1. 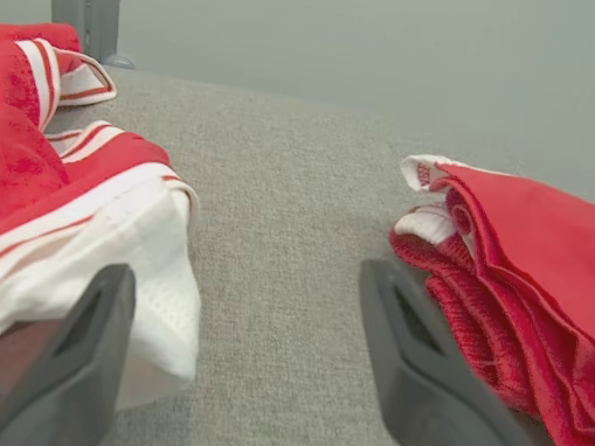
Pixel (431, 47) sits 70cm from the camera.
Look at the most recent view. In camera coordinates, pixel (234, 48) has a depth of 68cm.
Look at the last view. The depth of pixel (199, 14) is 65cm.
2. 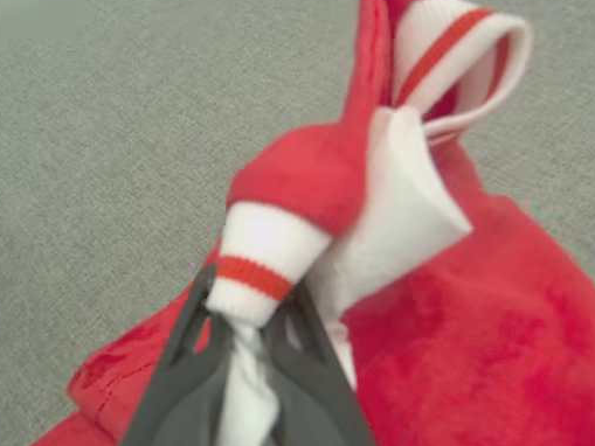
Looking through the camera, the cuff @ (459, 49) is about 10cm away.
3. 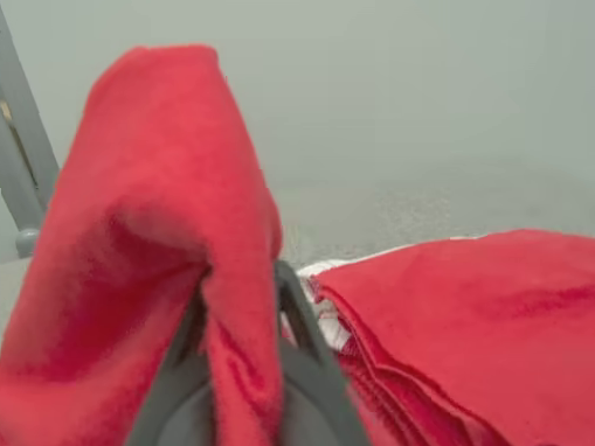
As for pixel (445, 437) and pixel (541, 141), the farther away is pixel (541, 141).
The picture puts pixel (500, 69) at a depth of 78cm.
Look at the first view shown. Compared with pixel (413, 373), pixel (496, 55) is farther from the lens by 64cm.
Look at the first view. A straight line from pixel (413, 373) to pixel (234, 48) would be 64cm long.
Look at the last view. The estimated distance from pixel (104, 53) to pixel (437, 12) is 40cm.
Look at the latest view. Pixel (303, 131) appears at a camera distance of 75cm.
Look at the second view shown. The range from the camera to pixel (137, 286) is 21cm.
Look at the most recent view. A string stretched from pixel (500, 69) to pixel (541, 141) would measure 14cm.
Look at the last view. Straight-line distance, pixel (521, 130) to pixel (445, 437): 72cm.
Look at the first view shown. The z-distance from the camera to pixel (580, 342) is 20cm.
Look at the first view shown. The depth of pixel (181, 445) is 18cm.
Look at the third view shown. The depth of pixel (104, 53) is 62cm.
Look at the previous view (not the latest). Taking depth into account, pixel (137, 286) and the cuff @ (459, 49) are 15cm apart.
